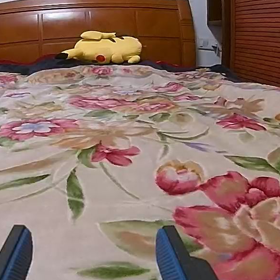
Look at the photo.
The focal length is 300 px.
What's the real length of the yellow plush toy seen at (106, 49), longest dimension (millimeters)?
400 millimeters
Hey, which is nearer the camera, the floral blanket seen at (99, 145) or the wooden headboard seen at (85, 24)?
the floral blanket
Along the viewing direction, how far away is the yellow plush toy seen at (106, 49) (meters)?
1.640 meters
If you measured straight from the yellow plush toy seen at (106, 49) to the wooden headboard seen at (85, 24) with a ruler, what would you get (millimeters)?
309 millimeters
